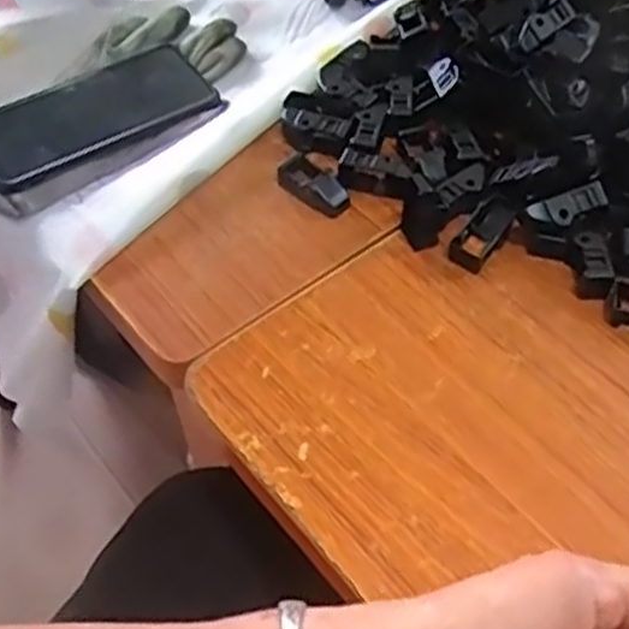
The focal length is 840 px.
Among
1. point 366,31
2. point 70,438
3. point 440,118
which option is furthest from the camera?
point 70,438

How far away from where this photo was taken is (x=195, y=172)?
0.552 m

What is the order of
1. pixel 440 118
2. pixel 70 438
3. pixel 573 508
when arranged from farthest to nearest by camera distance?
pixel 70 438 > pixel 440 118 > pixel 573 508

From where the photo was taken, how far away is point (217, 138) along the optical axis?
56.3 cm

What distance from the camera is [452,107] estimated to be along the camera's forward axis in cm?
55.6

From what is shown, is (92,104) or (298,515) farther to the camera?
(92,104)

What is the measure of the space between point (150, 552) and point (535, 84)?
1.351 feet

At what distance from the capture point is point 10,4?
0.685m

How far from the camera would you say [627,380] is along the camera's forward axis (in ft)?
1.508

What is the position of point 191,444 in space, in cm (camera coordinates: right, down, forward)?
(-11.4, 12.0, 79.1)

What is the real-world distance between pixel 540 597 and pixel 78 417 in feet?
2.974

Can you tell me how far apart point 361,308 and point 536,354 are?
0.103m

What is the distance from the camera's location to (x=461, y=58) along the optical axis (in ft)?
1.840

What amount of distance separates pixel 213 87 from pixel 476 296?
245 millimetres

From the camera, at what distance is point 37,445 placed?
1.114 m

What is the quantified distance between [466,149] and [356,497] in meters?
0.239

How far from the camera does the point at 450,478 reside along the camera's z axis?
1.413 feet

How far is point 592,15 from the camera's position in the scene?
0.554 m

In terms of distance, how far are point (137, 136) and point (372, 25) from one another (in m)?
0.194

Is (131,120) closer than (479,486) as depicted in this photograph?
No

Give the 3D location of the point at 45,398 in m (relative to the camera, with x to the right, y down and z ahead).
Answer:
(-0.175, 0.055, 0.557)

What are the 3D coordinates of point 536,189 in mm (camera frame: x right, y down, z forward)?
(135, -76, 502)

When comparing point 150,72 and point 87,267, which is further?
point 150,72
